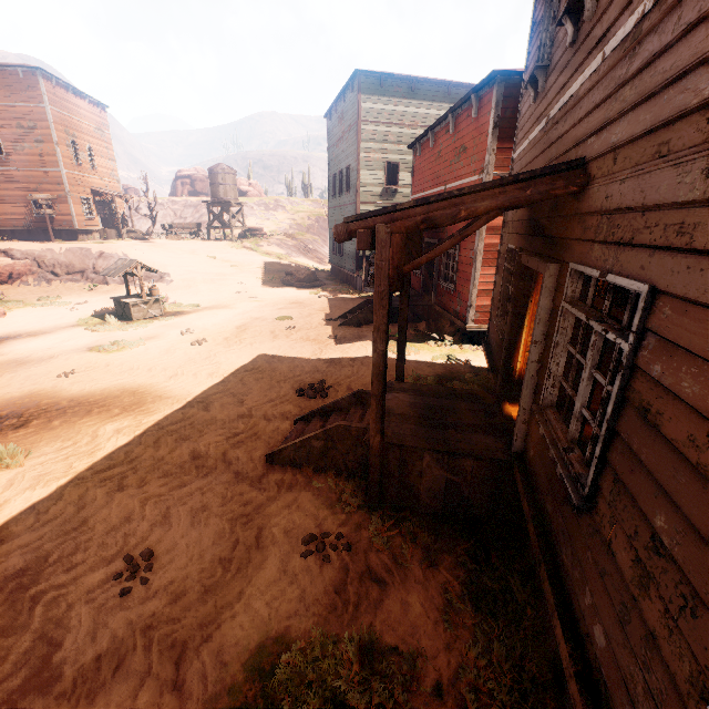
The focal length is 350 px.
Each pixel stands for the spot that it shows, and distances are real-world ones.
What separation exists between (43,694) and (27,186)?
115ft

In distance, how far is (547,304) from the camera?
12.3 feet

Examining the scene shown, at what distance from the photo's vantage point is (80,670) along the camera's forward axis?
3072 millimetres

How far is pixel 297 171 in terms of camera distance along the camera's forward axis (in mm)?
76312

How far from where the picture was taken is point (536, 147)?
17.2ft

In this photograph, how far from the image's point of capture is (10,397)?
7914mm

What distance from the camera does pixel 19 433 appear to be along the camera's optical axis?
6.54 metres

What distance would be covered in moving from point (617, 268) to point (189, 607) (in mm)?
4824

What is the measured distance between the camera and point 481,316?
34.2 ft

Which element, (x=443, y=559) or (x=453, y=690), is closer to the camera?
(x=453, y=690)

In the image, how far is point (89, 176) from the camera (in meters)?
28.9

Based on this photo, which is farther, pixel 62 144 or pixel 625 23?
pixel 62 144

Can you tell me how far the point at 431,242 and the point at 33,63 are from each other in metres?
116

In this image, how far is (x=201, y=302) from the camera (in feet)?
59.3

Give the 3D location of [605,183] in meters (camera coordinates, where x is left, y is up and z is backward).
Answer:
(-1.89, 1.29, -2.68)

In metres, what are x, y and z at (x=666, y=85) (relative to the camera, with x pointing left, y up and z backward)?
(-1.77, 1.52, -2.01)

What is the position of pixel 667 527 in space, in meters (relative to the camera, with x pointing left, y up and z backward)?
(-1.45, -0.80, -1.64)

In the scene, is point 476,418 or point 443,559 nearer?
point 443,559

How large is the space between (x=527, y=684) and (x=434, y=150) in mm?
14542

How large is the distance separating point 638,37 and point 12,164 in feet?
122

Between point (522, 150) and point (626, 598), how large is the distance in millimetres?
6900

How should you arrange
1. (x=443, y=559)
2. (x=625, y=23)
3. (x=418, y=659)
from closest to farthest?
1. (x=625, y=23)
2. (x=418, y=659)
3. (x=443, y=559)

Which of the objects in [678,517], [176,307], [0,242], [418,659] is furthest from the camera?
[0,242]
